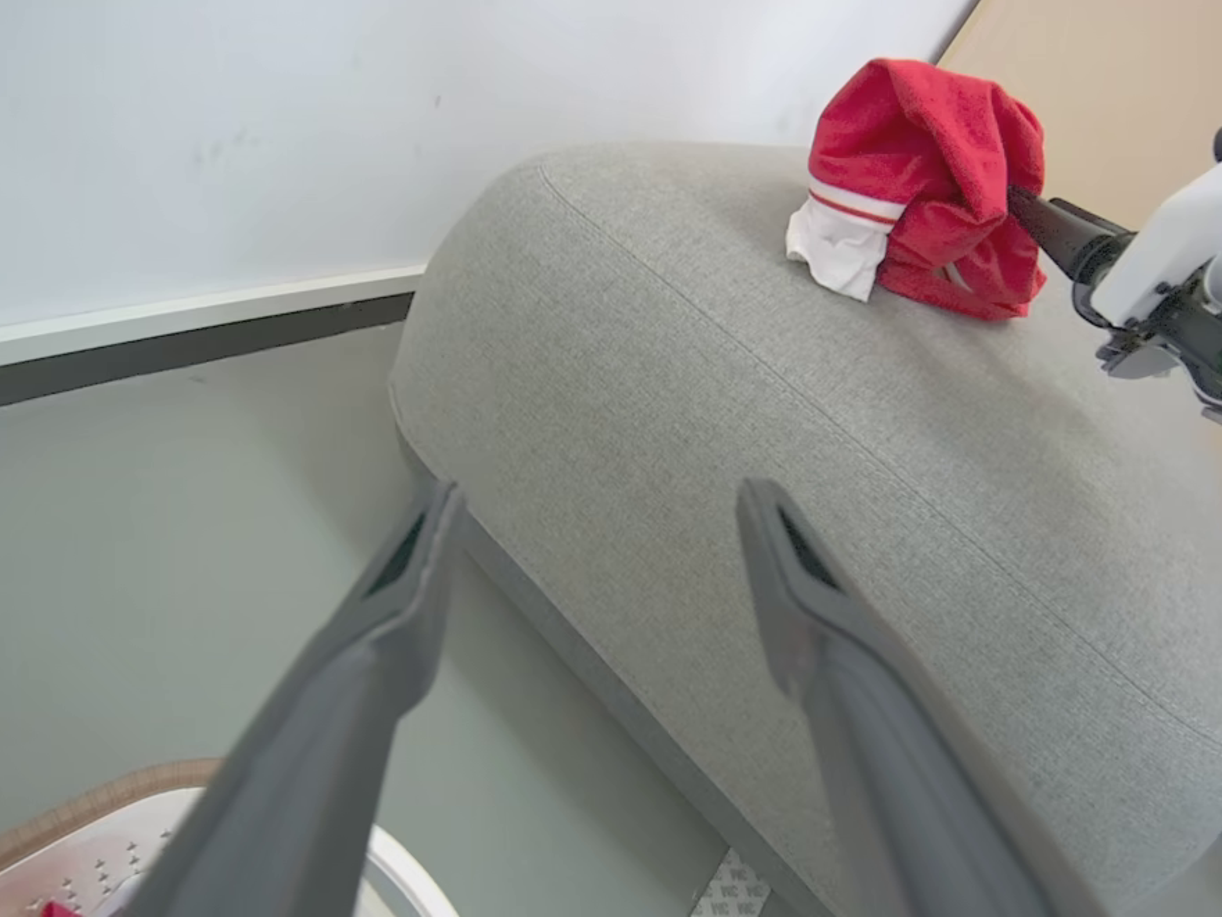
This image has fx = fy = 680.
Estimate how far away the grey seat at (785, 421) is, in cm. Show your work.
Actual size ~ 51.1 cm
Opposite edges: (551, 156), (1181, 868)
Apparent size = sqrt((1181 - 551)**2 + (868 - 156)**2) = 951 px
Distance = focal length * actual size / apparent size = 680 * 51.1 / 951 = 36.5 cm
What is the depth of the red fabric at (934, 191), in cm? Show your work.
Actual size ~ 12.1 cm
Opposite edges: (906, 294), (966, 77)
Apparent size = sqrt((966 - 906)**2 + (294 - 77)**2) = 225 px
Distance = focal length * actual size / apparent size = 680 * 12.1 / 225 = 36.6 cm
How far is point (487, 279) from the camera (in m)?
0.430
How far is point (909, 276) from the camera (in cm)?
41.1
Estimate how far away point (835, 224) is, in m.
0.400
